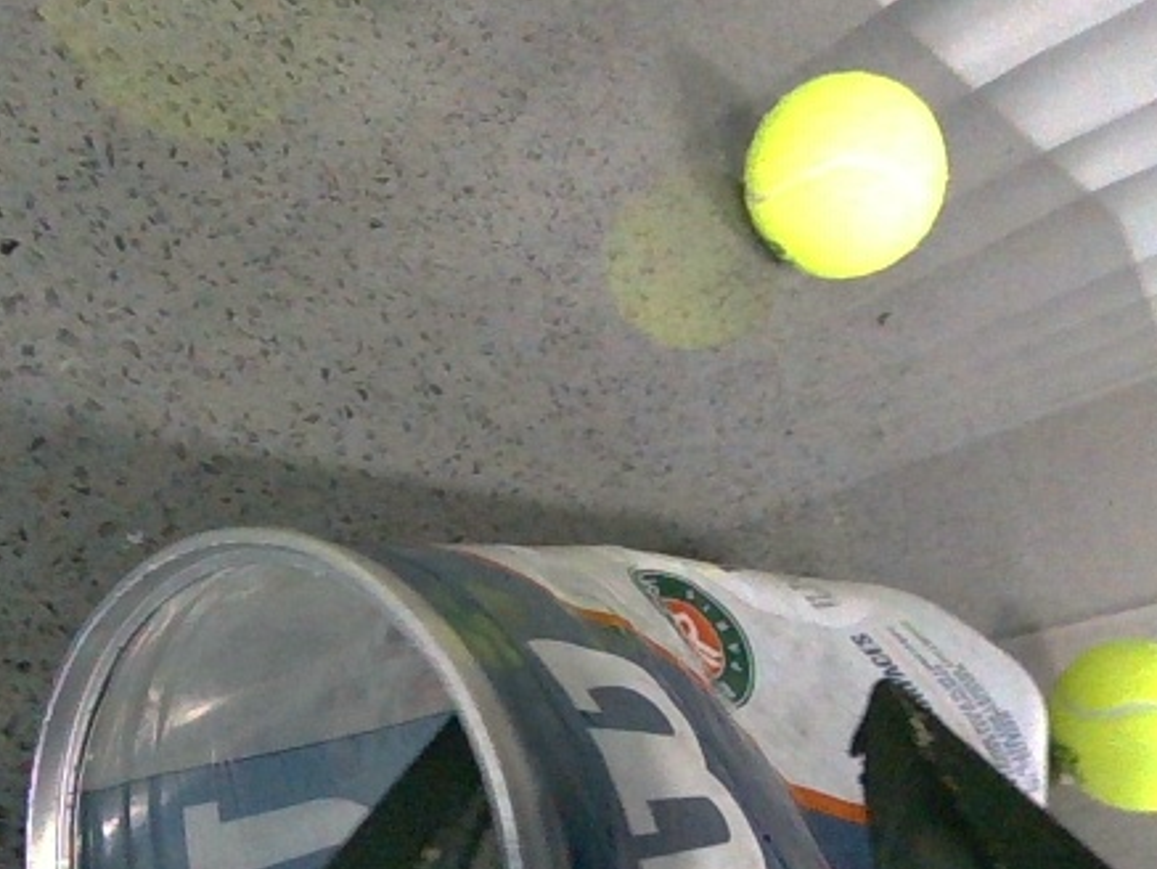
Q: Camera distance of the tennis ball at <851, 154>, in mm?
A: About 330 millimetres
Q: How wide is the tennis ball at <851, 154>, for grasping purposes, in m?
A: About 0.064 metres
